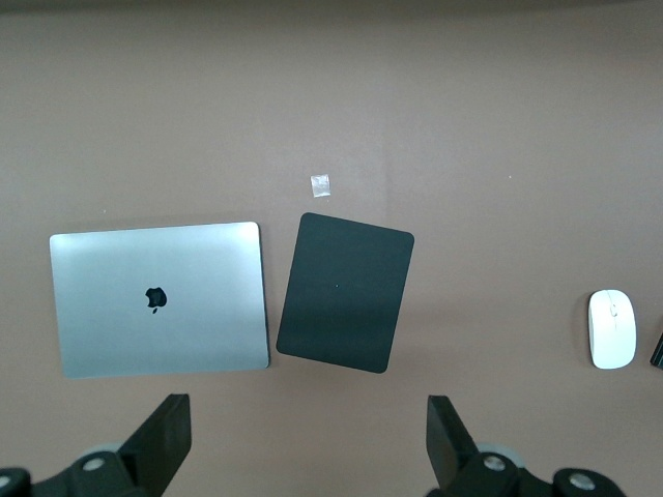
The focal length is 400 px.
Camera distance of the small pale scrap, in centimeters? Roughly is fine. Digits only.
56
